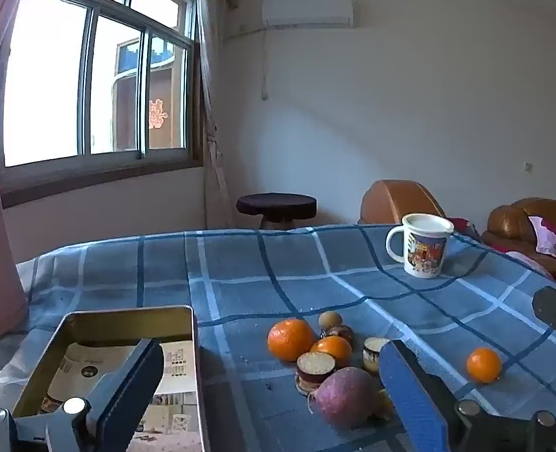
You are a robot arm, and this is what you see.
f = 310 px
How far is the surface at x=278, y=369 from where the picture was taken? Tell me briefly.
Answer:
271 millimeters or so.
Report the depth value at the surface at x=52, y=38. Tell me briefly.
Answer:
It's roughly 946 millimeters from the lens.
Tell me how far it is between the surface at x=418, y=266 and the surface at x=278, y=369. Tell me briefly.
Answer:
roughly 345 millimeters
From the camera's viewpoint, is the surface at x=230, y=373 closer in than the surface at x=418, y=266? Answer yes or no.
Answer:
Yes.
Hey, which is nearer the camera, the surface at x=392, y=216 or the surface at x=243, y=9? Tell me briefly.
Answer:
The surface at x=392, y=216 is closer to the camera.
